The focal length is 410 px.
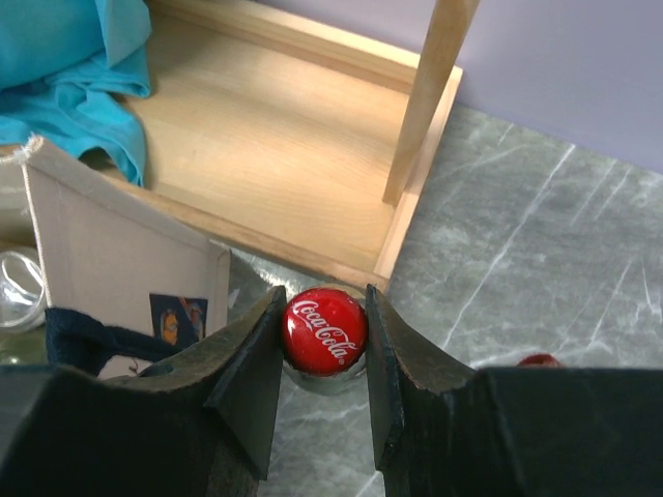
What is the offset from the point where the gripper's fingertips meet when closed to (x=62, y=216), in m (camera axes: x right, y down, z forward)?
(-0.110, -0.031, 0.019)

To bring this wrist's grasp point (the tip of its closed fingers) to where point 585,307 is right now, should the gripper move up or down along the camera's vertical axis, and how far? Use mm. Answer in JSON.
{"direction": "down", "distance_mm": 42}

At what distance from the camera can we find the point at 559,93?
1.260 feet

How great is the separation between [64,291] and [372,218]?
0.973 ft

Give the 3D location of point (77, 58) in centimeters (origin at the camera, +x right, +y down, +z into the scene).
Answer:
(-26.4, -18.9, 40.4)

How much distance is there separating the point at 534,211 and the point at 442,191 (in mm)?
97

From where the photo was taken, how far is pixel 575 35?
0.324 metres

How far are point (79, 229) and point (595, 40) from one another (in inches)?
15.07

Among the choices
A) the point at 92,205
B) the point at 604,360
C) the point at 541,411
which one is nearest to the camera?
the point at 541,411

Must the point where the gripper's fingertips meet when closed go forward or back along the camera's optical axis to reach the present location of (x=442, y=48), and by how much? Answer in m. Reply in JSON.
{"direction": "forward", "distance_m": 0.036}

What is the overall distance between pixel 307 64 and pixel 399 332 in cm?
41.9

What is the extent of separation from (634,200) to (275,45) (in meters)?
0.418

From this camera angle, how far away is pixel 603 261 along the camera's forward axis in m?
0.410

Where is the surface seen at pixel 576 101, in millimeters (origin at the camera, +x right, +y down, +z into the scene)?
(227, -138, 386)

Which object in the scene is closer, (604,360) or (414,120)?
(414,120)

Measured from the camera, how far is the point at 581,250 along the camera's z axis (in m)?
0.413

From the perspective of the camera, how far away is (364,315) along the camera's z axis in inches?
4.82

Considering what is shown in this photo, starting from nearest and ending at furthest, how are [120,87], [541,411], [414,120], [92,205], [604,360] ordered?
[541,411]
[92,205]
[414,120]
[604,360]
[120,87]

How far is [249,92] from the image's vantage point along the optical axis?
445 millimetres

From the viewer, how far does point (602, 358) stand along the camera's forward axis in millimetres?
392

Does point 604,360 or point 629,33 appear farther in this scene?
point 604,360

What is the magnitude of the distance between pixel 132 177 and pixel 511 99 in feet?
1.292

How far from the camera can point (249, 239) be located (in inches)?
14.36

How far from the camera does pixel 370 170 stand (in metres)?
0.426

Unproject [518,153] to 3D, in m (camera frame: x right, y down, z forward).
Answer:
(0.192, -0.099, 0.434)

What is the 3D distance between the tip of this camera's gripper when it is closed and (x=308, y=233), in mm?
267

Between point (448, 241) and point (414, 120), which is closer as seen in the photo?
point (414, 120)
